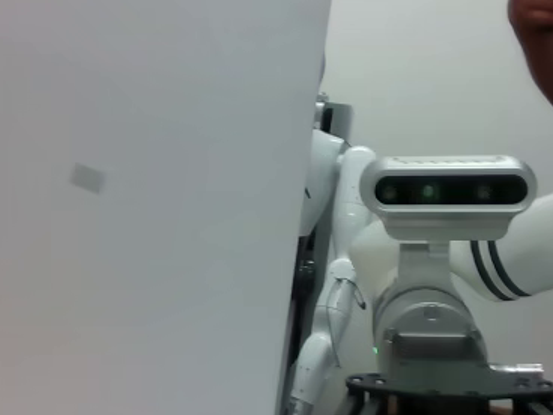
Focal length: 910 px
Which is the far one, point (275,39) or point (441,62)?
point (441,62)
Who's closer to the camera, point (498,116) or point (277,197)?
point (277,197)
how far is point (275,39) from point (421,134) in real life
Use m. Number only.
2.07
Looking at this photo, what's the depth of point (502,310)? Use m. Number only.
2.90
